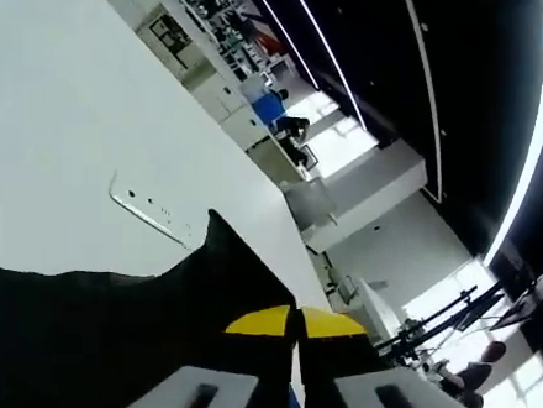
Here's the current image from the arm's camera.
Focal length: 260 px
Q1. Please determine how far apart the spot at pixel x=385, y=327 and the spot at pixel x=383, y=192 are. (Unit: meters) Use a full sentence.
A1. The spot at pixel x=385, y=327 and the spot at pixel x=383, y=192 are 2.76 m apart.

Q2. Please tell me the depth of the spot at pixel x=377, y=229 as seen from the camera. (Unit: meters) Tell me briefly.
A2. The spot at pixel x=377, y=229 sits 4.78 m from the camera.

Q3. Are the camera and the spot at pixel x=339, y=113 more than 10 m apart?
A3. No.

Q4. Between the spot at pixel x=275, y=127 and the spot at pixel x=264, y=48, what's closest to the camera? Use a full sentence.
A4. Of the spot at pixel x=275, y=127 and the spot at pixel x=264, y=48, the one in front from the camera's view is the spot at pixel x=275, y=127.

Q5. Report the depth value at the spot at pixel x=225, y=193. (Unit: meters) Use a full sentence.
A5. The range from the camera to the spot at pixel x=225, y=193 is 0.59 m.

